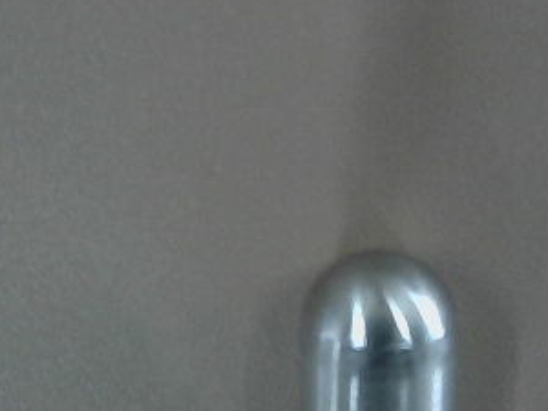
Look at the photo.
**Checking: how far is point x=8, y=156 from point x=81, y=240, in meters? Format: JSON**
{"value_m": 0.018}

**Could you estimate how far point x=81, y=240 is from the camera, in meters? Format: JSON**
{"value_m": 0.141}

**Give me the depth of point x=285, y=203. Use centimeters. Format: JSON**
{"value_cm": 13.7}

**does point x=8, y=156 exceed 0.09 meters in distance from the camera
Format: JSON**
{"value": true}

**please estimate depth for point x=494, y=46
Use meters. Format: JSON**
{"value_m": 0.125}

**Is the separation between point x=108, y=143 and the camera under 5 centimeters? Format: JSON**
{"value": false}

